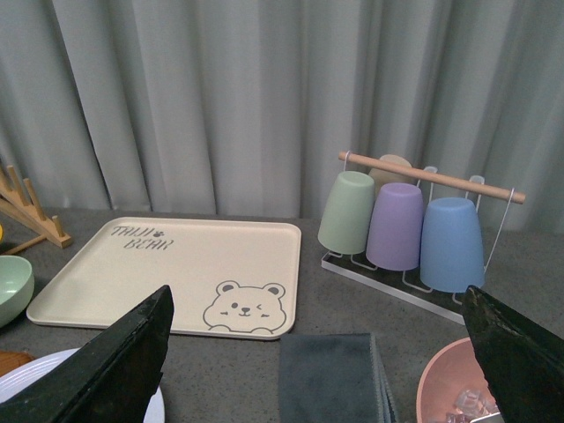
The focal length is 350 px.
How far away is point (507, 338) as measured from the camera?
83 mm

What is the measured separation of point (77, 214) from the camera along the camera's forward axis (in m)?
0.740

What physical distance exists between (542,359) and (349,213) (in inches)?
16.54

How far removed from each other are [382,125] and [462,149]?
0.480 ft

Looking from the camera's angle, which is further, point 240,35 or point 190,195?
point 190,195

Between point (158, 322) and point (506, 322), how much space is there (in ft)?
0.278

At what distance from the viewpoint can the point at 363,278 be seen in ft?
1.779

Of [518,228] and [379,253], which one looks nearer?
[379,253]

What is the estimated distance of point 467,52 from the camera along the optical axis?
56.7 cm

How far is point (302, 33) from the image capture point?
571 millimetres

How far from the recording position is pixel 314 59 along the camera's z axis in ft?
1.955

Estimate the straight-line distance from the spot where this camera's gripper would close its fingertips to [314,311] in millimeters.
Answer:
413

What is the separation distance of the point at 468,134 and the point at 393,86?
155 mm

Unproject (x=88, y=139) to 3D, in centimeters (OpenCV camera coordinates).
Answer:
(-37.7, -14.9, 67.7)

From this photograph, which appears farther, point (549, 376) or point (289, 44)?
point (289, 44)

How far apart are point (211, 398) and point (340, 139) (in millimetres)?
466

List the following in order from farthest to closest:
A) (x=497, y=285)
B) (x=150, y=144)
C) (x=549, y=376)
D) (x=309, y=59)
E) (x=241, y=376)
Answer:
(x=150, y=144)
(x=309, y=59)
(x=497, y=285)
(x=241, y=376)
(x=549, y=376)

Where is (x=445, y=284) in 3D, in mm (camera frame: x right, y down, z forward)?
(206, 86, 441)

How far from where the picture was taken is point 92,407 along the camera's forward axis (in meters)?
0.063

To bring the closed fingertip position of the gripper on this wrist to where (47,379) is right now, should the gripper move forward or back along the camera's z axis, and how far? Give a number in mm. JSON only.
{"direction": "back", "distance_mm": 37}

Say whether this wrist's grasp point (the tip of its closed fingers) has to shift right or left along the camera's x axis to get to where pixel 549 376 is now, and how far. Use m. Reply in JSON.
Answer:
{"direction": "right", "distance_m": 0.048}

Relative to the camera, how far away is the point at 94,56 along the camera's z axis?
0.570m

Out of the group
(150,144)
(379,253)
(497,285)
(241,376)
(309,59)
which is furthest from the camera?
(150,144)

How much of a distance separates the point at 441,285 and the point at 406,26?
1.348 feet

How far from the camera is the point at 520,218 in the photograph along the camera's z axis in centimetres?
68.2

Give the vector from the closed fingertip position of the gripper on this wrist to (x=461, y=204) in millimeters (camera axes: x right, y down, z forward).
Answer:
(207, -36, 320)

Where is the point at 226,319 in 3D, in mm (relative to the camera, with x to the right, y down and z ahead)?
(-77, 142, 481)
